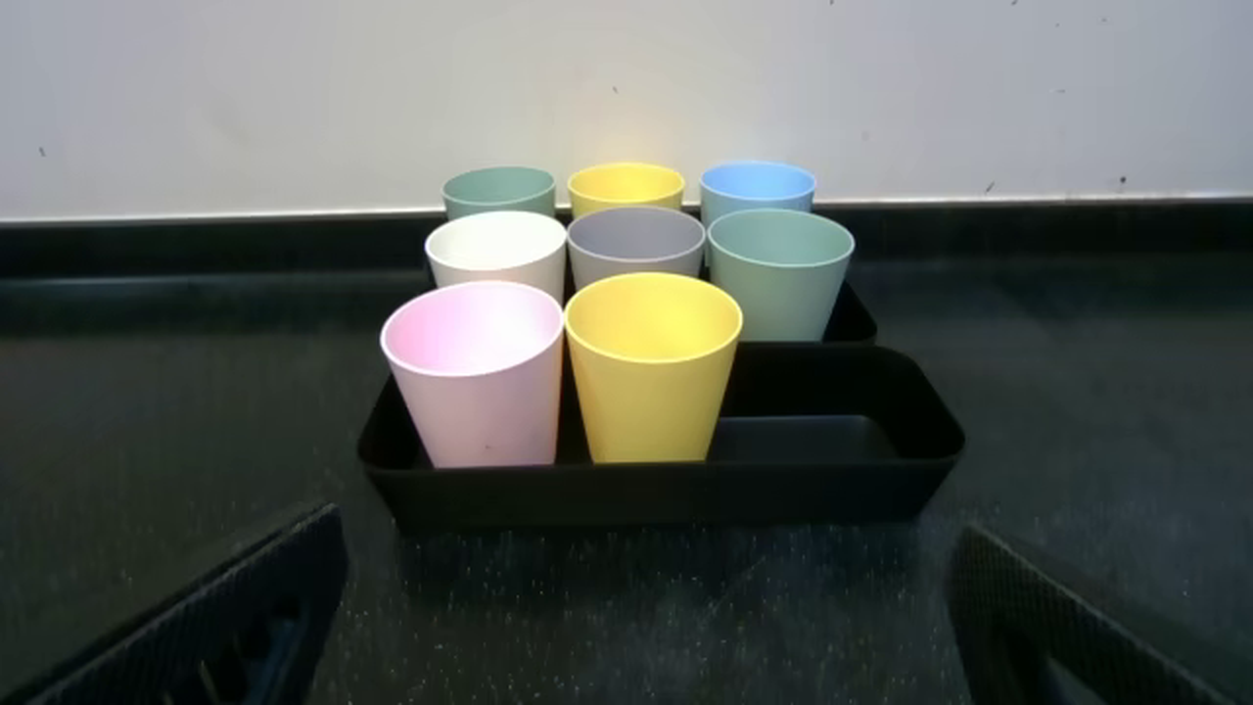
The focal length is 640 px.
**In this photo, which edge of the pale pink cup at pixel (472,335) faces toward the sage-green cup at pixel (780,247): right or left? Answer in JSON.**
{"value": "right"}

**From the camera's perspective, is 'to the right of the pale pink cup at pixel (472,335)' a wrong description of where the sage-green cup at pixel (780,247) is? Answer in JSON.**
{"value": "no"}

